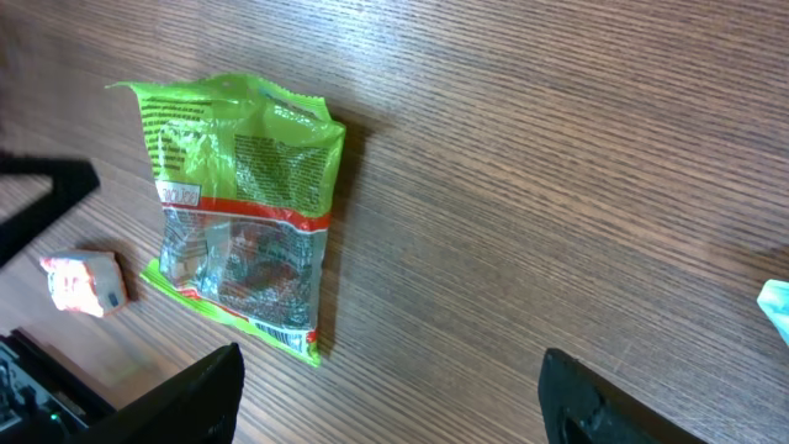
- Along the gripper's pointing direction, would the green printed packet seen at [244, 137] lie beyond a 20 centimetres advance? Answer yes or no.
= no
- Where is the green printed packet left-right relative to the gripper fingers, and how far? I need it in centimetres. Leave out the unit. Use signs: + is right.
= -7.9
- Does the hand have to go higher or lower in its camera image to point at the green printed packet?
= up
